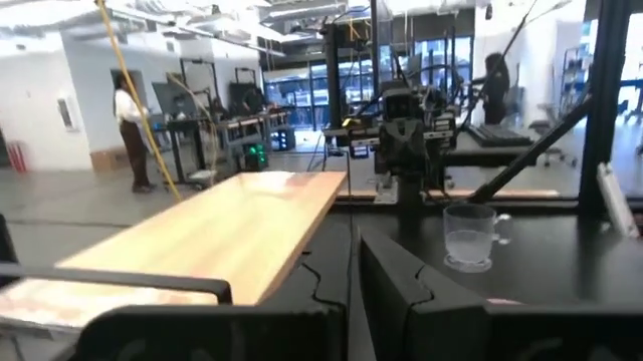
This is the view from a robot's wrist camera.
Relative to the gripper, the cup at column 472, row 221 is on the right.
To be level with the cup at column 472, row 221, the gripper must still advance 33 centimeters.
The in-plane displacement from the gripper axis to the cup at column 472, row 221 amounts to 20 centimeters right and 16 centimeters down.
